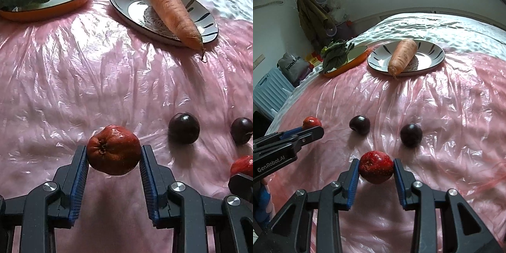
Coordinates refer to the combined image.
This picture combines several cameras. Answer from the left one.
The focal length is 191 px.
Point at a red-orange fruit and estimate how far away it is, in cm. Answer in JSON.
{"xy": [113, 155], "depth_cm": 10.1}
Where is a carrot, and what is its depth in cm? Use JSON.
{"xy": [174, 15], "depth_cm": 22.3}
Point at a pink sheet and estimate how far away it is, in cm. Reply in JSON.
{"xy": [49, 85], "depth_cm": 15.8}
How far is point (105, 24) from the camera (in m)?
0.223
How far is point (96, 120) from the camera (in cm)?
15.2
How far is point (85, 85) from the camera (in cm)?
16.6
